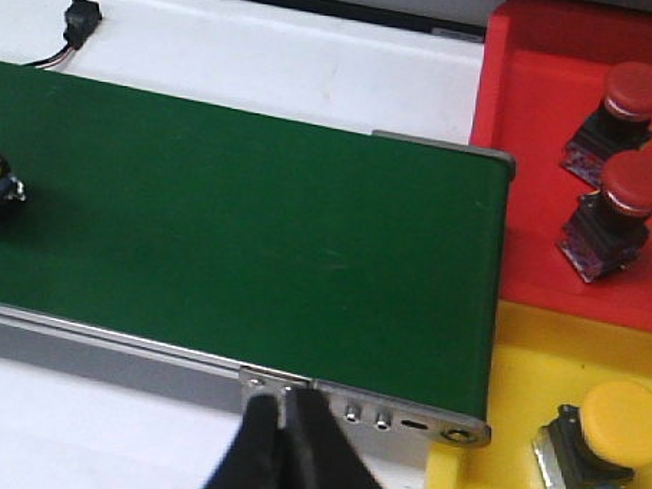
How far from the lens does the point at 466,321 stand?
0.332 metres

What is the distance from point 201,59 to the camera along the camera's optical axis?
51.6cm

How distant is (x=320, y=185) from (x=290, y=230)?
3.2 cm

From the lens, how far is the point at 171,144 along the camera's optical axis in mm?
379

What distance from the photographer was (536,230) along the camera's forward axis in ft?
1.455

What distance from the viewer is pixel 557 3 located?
499mm

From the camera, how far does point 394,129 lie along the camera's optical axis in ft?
1.600

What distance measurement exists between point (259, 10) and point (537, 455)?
1.234 ft

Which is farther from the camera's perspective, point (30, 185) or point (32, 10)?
point (32, 10)

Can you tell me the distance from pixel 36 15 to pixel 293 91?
21.2 centimetres

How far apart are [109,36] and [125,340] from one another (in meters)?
0.297

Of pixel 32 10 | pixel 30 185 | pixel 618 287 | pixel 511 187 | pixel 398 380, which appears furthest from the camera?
pixel 32 10

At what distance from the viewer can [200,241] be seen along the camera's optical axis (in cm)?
34.6

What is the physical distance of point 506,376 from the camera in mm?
391

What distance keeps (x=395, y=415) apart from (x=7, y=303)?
0.605 ft

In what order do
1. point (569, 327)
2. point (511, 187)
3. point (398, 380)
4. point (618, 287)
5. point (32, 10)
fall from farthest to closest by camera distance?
point (32, 10), point (511, 187), point (618, 287), point (569, 327), point (398, 380)

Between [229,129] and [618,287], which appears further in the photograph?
[618,287]

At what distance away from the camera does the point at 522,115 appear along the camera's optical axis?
0.497m

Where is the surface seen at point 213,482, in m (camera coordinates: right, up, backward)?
(-0.013, -0.028, -0.084)

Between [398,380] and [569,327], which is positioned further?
[569,327]

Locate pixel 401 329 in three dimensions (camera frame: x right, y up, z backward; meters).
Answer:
(0.035, -0.039, -0.328)

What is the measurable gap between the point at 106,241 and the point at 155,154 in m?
0.059

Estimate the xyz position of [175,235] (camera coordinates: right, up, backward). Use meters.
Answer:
(-0.075, 0.004, -0.347)
